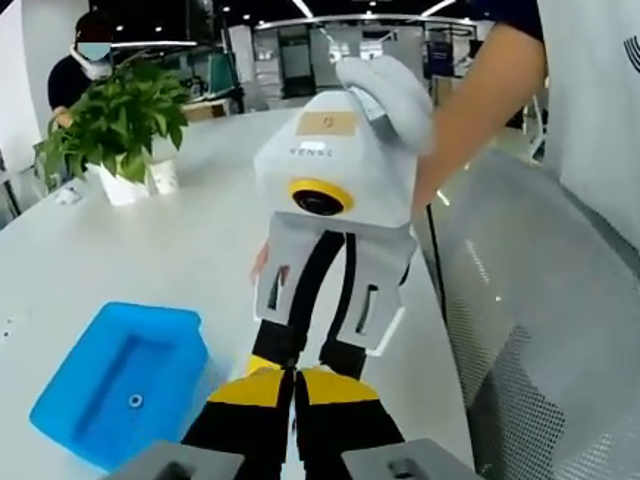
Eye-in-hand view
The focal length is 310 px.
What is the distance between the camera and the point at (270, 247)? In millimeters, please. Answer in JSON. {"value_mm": 182}
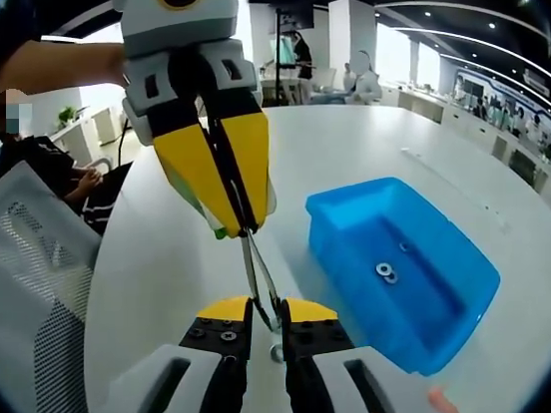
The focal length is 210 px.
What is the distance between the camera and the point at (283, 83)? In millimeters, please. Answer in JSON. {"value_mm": 1921}
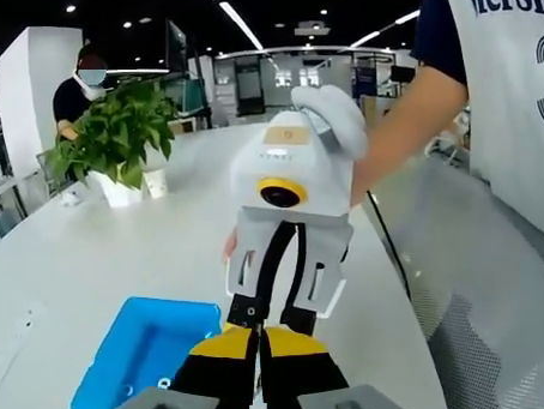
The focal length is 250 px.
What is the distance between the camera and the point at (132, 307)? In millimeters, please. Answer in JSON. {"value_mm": 248}
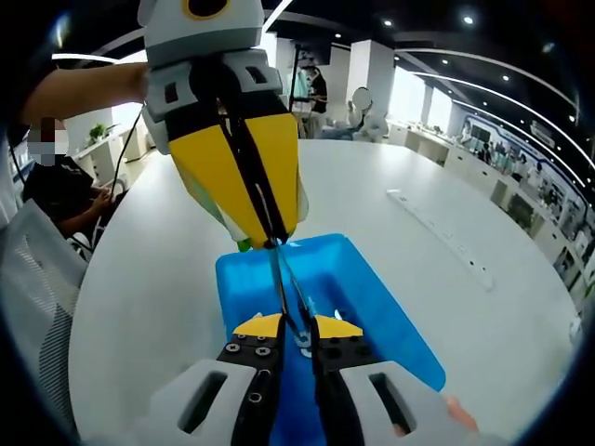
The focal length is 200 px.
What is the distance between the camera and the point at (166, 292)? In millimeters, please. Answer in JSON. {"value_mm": 169}
